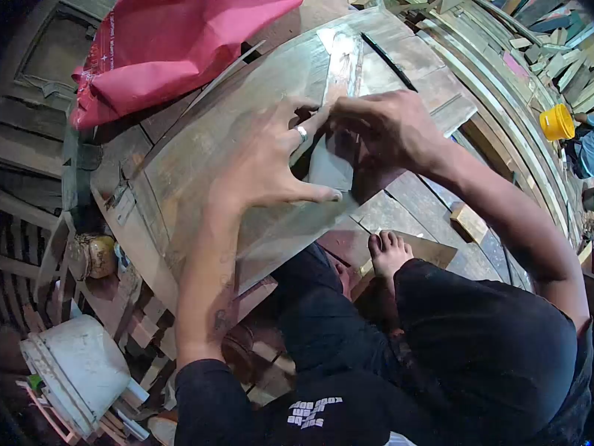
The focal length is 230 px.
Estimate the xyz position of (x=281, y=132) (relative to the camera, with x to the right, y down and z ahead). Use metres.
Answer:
(-0.018, -0.099, 0.236)

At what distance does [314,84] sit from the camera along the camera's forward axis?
0.925 feet

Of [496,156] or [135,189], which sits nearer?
[135,189]

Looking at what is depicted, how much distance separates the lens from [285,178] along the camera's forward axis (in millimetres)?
245

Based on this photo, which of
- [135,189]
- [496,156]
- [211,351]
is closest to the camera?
[211,351]

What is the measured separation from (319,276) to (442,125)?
384mm

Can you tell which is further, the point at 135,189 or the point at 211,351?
the point at 135,189

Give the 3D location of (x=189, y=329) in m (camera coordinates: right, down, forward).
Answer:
(-0.148, 0.142, 0.262)

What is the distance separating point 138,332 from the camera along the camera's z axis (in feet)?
1.526

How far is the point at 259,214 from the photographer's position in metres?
0.295

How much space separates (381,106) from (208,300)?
292mm

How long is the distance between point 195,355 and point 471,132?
1.293m

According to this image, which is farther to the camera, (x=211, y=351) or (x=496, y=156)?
(x=496, y=156)

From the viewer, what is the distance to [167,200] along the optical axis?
310 millimetres

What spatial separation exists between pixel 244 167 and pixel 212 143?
0.343 ft

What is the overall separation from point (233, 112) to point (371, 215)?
2.670 ft

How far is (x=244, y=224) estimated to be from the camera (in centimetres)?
29.6

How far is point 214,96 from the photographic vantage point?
297mm

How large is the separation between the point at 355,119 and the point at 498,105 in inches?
48.29

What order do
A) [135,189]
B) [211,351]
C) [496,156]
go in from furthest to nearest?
1. [496,156]
2. [135,189]
3. [211,351]

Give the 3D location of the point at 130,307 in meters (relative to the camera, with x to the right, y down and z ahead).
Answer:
(-0.408, 0.201, 0.419)

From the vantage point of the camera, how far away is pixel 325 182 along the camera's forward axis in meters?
0.263

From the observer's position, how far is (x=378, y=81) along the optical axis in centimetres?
27.1
